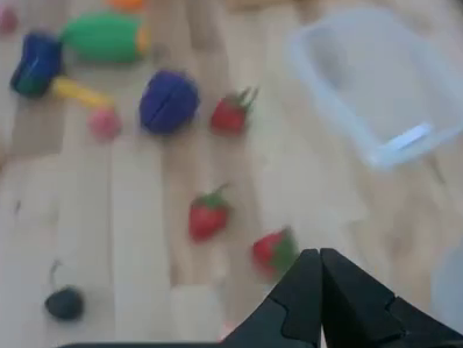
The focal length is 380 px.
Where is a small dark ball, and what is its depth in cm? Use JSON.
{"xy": [65, 302], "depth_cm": 26.9}
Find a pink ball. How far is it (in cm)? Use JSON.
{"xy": [104, 123], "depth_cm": 34.9}
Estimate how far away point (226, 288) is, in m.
0.302
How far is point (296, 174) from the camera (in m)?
0.356
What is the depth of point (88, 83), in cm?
39.2
